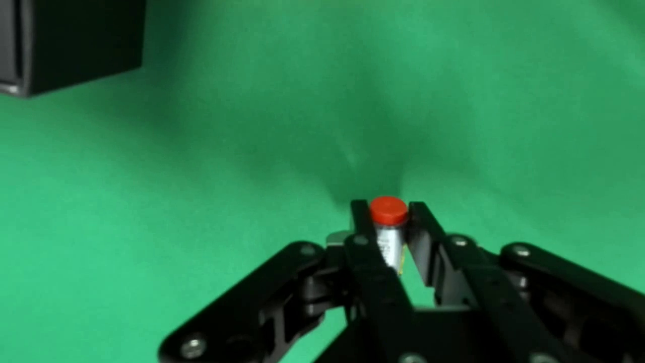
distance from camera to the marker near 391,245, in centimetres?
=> 16.0 centimetres.
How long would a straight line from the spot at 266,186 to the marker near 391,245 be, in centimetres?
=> That's roughly 6.6 centimetres.
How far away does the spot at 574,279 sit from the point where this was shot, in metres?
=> The depth is 0.106 metres.
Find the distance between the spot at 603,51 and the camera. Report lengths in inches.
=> Around 6.9 inches.
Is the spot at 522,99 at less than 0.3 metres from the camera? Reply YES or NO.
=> YES.
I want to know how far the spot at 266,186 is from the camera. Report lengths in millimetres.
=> Approximately 180 millimetres.
